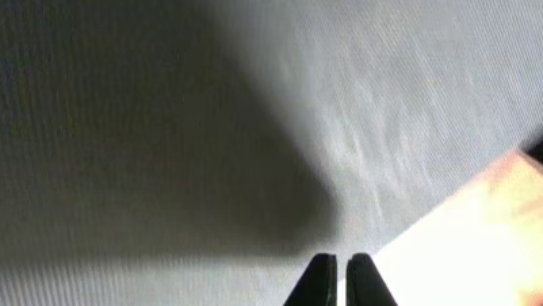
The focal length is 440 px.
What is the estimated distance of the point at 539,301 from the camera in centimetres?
33.6

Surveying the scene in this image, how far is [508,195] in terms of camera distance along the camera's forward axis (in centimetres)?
25.0

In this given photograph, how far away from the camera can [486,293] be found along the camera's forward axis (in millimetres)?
303

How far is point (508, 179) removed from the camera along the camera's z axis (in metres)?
0.241

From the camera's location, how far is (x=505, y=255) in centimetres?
28.4

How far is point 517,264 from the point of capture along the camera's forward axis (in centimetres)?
29.6

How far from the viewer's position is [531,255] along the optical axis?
0.968 feet

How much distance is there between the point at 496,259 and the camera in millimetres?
284
